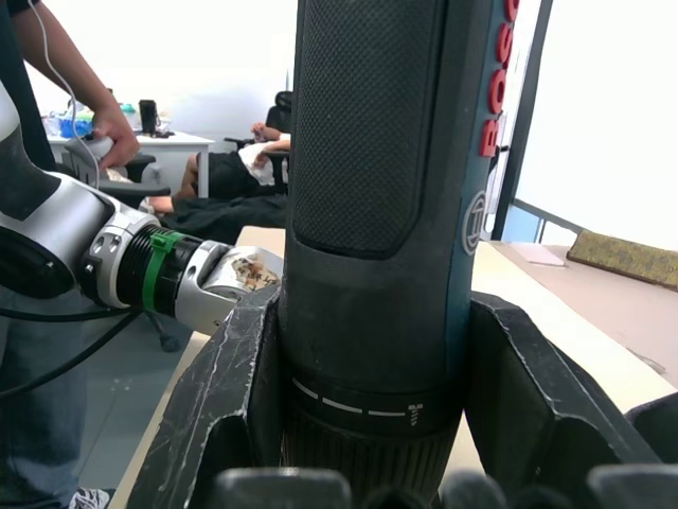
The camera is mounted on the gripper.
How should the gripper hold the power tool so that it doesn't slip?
Keep a firm, even grip on both sides of its body and move it slowly.

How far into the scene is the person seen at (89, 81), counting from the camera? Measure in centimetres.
70.5 centimeters

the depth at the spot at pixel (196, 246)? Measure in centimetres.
27.1 centimeters

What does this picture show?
A gripper's dark jaws hold a Bosch power tool upright above a light-coloured table, with another robot arm and people in the room behind.

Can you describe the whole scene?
In a bright room with white walls, a dark Bosch power tool fills the middle of the view between two worn black gripper jaws. A silver and black robot arm with a green band reaches in from the left, beside someone standing in jeans. Further back, people are resting in chairs near a white desk with items on it.

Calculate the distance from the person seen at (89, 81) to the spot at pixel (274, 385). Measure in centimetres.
81.9 centimeters

